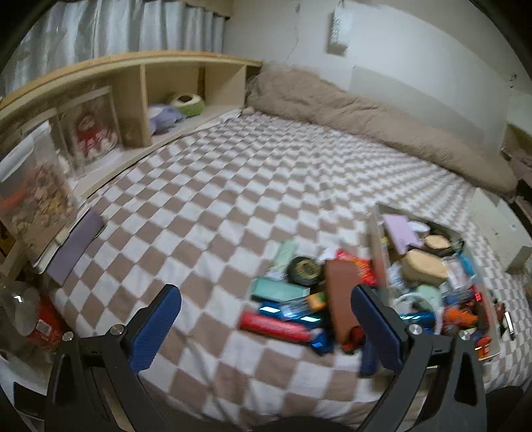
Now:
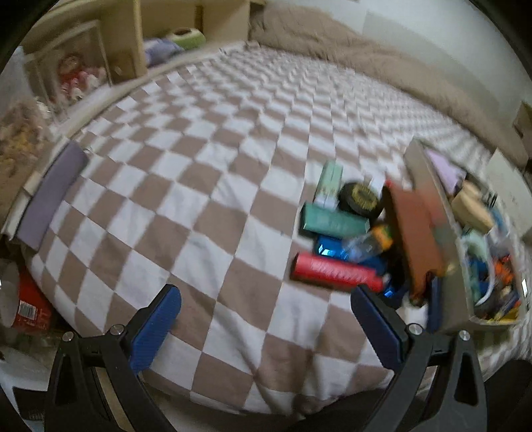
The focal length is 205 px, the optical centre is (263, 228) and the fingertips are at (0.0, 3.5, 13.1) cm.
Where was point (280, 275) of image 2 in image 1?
[231, 325]
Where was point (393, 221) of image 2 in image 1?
[326, 289]
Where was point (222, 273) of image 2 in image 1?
[194, 320]
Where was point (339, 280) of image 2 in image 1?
[272, 332]
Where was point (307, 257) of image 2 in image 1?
[251, 315]
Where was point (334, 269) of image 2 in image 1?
[270, 324]
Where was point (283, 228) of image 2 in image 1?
[238, 294]
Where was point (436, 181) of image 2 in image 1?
[384, 246]
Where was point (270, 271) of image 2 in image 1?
[224, 322]
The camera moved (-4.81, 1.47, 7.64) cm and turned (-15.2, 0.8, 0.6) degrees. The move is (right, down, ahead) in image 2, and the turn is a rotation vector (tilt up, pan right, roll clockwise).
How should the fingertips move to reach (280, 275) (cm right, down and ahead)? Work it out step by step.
Match in image 1: (231, 325)
Lens distortion: too large to triangulate
Estimated depth ~ 14.4 cm
Right of the camera = (x - centre x) * depth / focal length = (280 - 263) * 14.4 / 205 = 1.2 cm
Down from the camera = (y - centre y) * depth / focal length = (275 - 228) * 14.4 / 205 = 3.3 cm
From the fingertips = (right, down, depth) - fingertips = (1.2, 3.3, 14.4) - (0.0, 3.5, 13.1) = (1.2, -0.2, 1.3) cm
Between the fingers? maybe
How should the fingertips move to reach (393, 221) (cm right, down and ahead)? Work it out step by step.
Match in image 1: (326, 289)
Lens distortion: too large to triangulate
Estimated depth ~ 15.8 cm
Right of the camera ~ 11.7 cm
Down from the camera ~ -0.6 cm
From the fingertips = (right, down, depth) - fingertips = (11.7, -0.6, 15.8) - (0.0, 3.5, 13.1) = (11.7, -4.1, 2.7) cm
Between the fingers? no
